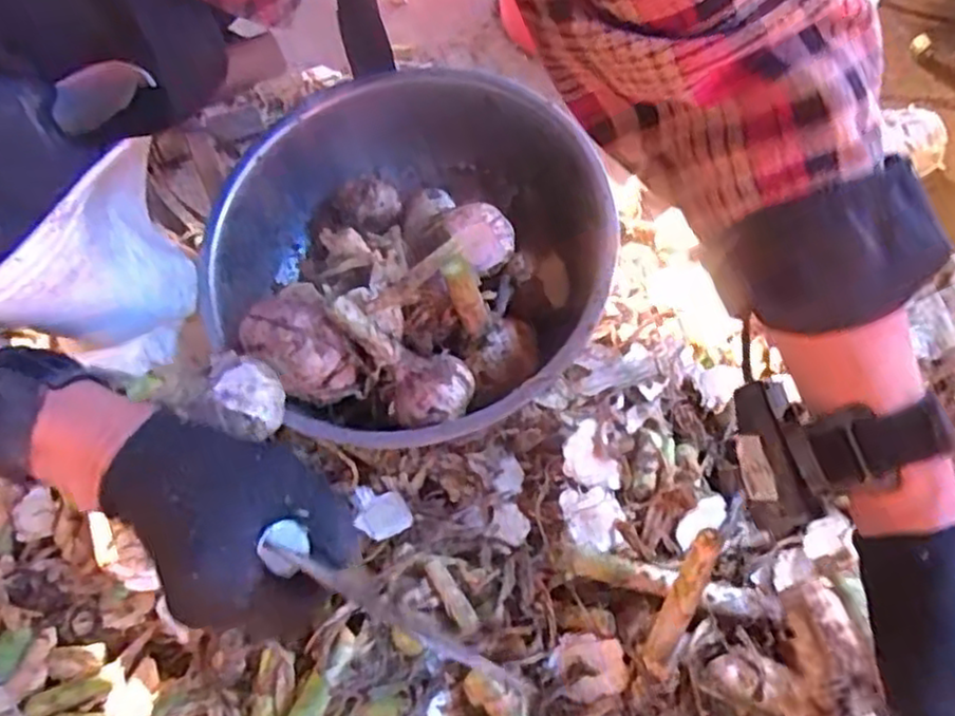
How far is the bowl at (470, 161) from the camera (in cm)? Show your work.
Edges: (200, 257), (618, 257)
Real size ≈ 27.7 cm
Size in the image = 618 - 200 = 418 px
Focal length ≈ 730 px
Depth = focal length · real size / size in the image = 730 · 27.7 / 418 = 48.4 cm
